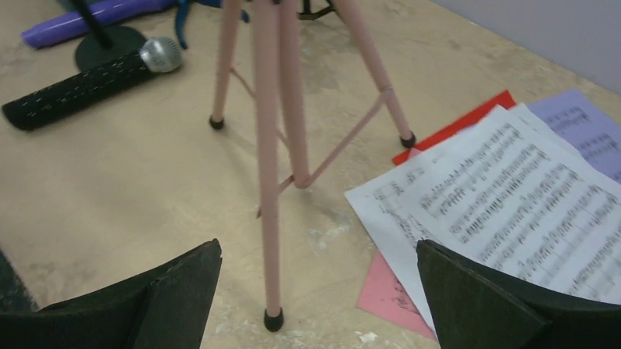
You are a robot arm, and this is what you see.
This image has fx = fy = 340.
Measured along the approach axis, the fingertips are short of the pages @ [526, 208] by 0.174 metres.
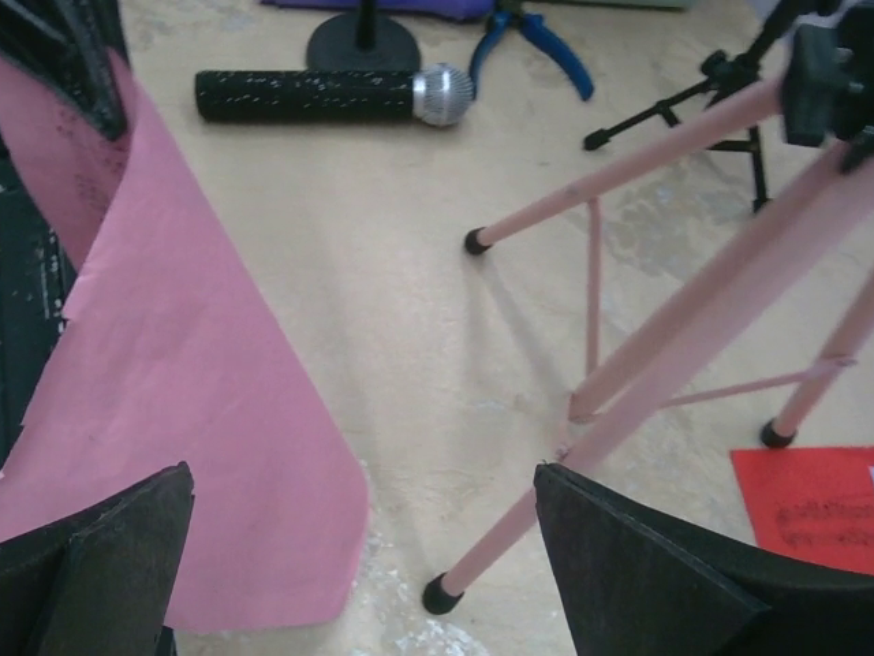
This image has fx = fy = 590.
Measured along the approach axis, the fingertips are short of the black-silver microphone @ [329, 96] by 0.419 metres.
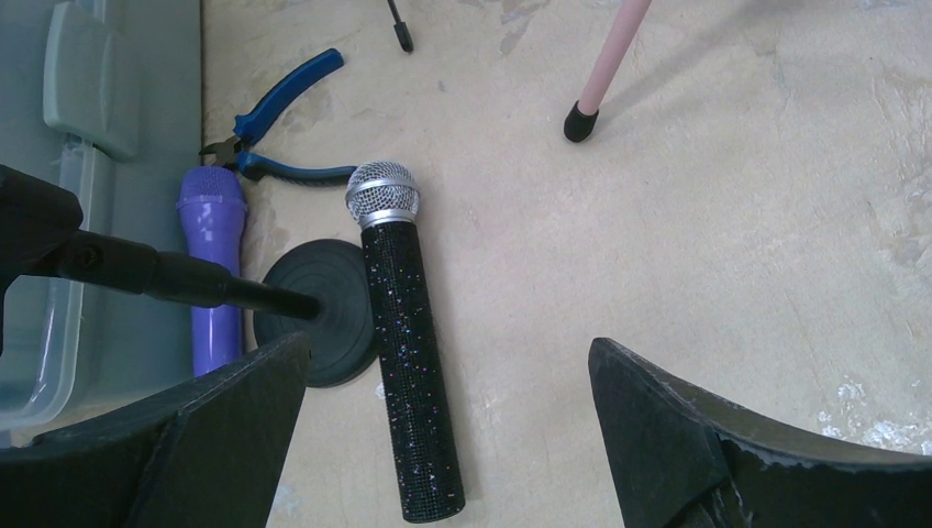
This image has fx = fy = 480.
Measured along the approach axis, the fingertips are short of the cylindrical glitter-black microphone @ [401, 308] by 0.101 metres.
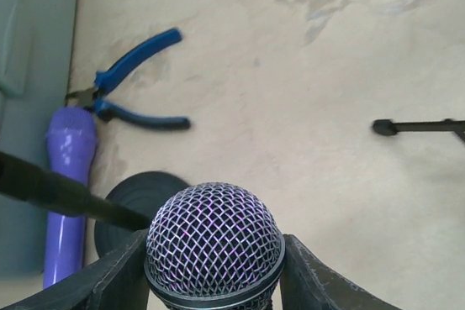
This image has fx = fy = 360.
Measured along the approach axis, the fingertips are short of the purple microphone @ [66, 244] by 0.097 metres.
